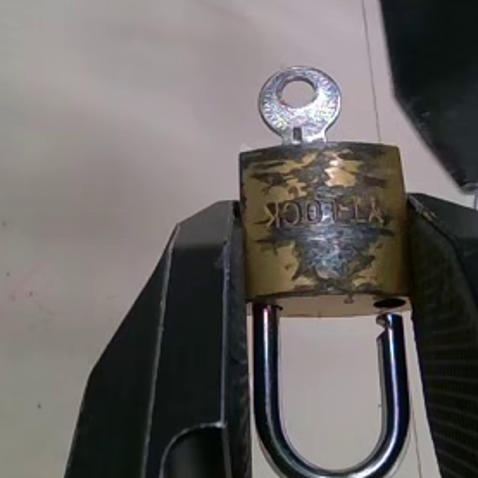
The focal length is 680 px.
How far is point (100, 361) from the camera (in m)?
0.07
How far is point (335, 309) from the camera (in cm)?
9.7
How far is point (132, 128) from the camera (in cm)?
24.7
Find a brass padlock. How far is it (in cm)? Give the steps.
Location: (323, 204)
Edge pixels: (242, 194), (402, 189)
Size in the image = √((402 - 242)² + (194 - 189)²) = 160 px
Physical size ≈ 2.3 cm
Distance from the camera = focal length × physical size / size in the image = 680 × 2.3 / 160 = 9.8 cm
